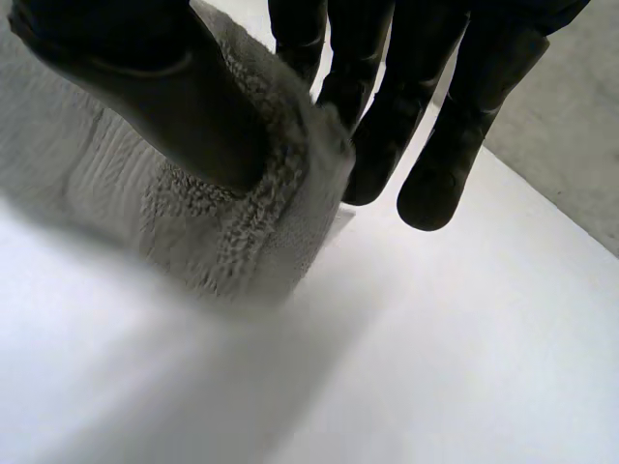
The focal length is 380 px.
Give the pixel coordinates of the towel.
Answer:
(243, 222)

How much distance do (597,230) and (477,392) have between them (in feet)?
1.52

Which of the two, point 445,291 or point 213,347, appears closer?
point 213,347

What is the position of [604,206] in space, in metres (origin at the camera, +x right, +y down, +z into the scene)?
(0.447, -0.034, 0.564)

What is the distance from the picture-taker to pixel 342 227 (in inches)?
12.97

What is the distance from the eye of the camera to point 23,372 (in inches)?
6.91

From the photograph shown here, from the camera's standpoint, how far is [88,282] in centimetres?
20.8

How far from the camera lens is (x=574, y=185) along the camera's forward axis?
0.58 metres

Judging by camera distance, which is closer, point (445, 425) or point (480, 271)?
point (445, 425)

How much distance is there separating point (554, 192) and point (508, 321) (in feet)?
1.19

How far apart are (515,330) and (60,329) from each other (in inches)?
13.45

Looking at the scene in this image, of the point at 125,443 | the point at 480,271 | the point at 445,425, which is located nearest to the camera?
the point at 125,443

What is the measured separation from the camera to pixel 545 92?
22.10 inches

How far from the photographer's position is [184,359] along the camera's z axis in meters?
0.20

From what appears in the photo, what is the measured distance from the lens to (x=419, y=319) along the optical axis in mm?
297

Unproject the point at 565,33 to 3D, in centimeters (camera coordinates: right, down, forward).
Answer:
(36.0, -27.2, 52.4)

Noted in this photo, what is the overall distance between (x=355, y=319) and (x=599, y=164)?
508mm

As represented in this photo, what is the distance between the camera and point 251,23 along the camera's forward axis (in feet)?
1.80
